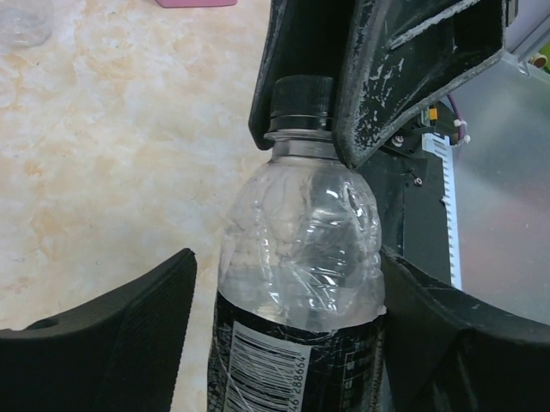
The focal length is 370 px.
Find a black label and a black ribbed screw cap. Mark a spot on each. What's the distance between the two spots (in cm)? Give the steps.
Black label: pixel (300, 365), depth ≈ 9.6 cm
Black ribbed screw cap: pixel (302, 95), depth ≈ 11.1 cm
Offset across the image ≈ 7.4 cm
Depth offset = 11.1 - 9.6 = 1.5 cm
Total distance = √(offset across the image² + depth offset²) = √(7.4² + 1.5²) = 7.6 cm
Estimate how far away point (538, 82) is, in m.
0.67
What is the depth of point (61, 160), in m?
0.28
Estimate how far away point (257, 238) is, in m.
0.11
